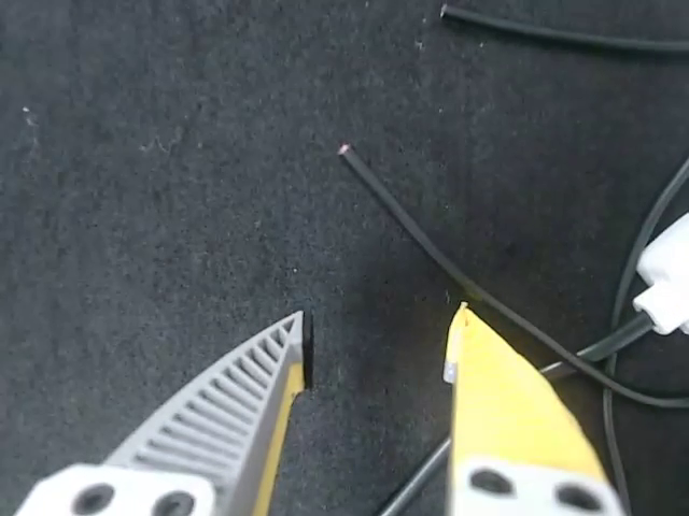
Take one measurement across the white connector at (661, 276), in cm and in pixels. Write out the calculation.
Actual span ≈ 2.7 cm
Edges: (661, 233), (661, 334)
Apparent span = 334 − 233 = 101 px
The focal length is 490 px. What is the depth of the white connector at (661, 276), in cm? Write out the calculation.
Depth = focal length × actual span / apparent span = 490 × 2.7 / 101 = 13.1 cm
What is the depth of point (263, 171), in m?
0.148
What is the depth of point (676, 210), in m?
0.140
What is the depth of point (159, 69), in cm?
14.9
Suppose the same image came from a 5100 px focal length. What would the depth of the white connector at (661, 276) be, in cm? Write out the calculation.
Depth = focal length × actual span / apparent span = 5100 × 2.7 / 101 = 136.3 cm
